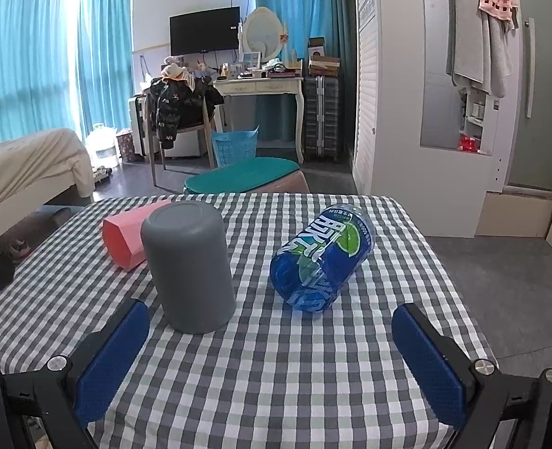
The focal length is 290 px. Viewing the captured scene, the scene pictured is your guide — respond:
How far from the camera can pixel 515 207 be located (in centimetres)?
119.7

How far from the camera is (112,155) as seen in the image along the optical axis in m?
2.632

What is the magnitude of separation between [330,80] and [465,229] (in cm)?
151.4

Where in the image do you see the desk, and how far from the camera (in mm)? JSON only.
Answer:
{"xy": [296, 373], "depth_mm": 208}

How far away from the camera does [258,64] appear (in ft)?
7.805

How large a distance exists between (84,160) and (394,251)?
177.9 centimetres

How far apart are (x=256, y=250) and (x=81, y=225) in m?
0.319

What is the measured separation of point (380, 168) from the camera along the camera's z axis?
3.989ft

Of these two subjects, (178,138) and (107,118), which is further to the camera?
(107,118)

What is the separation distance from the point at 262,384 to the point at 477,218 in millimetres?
1496

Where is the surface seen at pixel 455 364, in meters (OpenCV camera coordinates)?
(0.051, 0.040, 0.065)

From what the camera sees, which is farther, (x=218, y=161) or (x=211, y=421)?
(x=218, y=161)

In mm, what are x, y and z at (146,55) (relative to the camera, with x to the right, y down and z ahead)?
(-1419, -1851, 2595)

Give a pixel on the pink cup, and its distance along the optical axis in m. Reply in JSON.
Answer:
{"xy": [123, 239], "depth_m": 0.302}

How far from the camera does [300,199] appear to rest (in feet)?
1.568

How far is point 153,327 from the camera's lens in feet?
0.814

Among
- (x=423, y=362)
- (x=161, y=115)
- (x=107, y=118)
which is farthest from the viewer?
(x=107, y=118)

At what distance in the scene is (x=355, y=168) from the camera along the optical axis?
1.949 meters

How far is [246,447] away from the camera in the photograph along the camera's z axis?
15.3cm
